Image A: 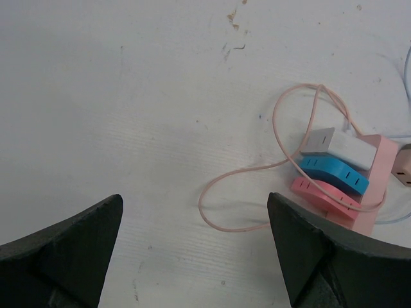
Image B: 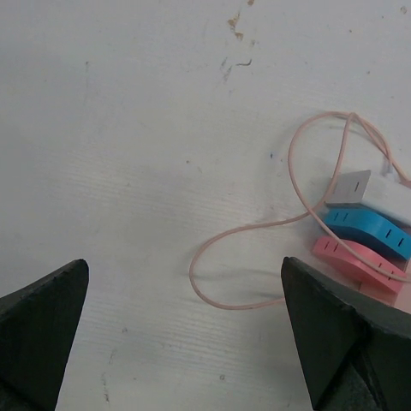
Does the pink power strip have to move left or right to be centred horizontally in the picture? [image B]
left
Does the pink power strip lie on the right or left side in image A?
right
